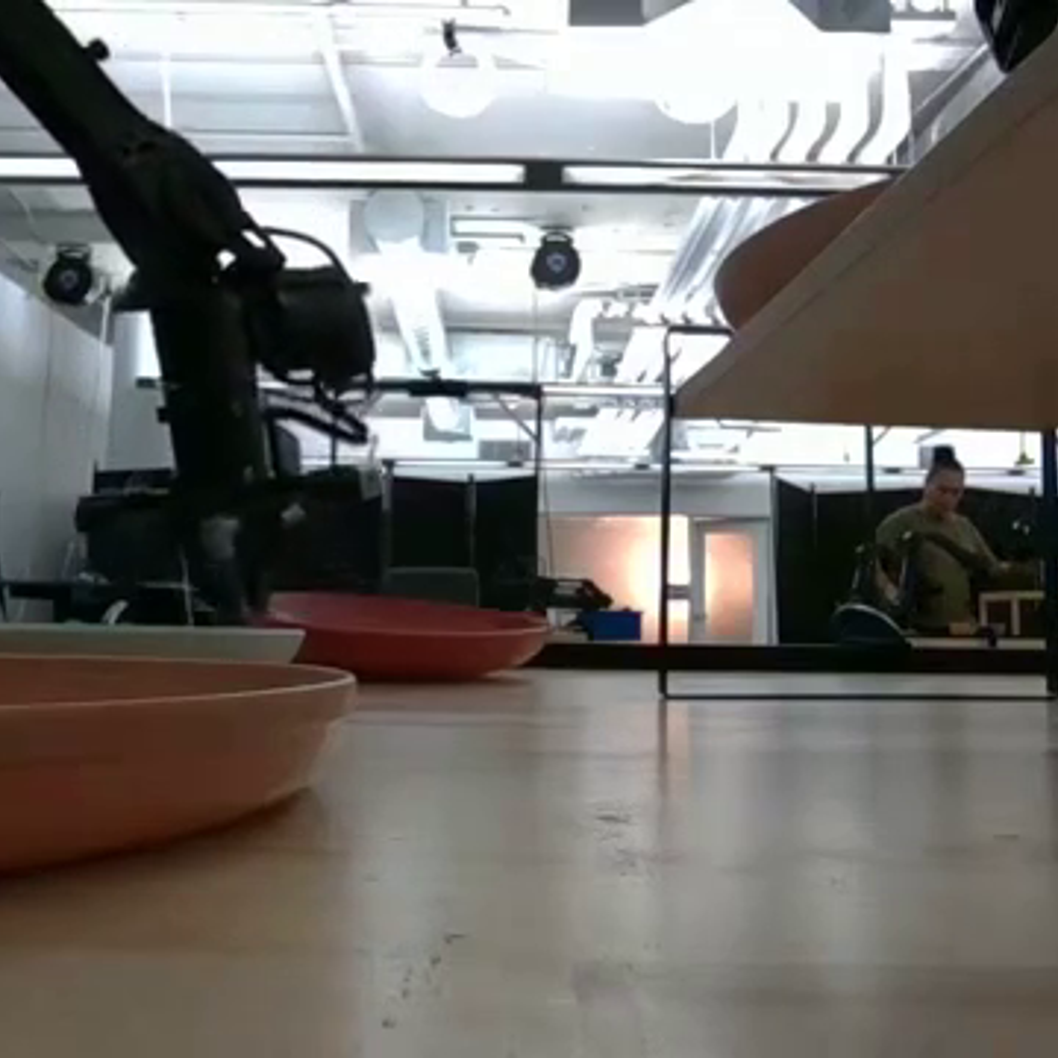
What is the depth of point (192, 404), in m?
0.559
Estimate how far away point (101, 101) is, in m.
0.534
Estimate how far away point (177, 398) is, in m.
0.562
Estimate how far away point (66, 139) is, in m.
0.541
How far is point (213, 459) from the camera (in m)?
0.564
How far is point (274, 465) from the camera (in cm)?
60.8
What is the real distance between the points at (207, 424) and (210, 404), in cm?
1.2
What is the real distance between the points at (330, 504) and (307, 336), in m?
0.113
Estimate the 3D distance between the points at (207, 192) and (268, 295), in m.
0.068
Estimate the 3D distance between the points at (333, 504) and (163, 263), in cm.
17.6
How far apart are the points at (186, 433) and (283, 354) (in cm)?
8.2
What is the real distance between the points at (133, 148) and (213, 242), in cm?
6.5
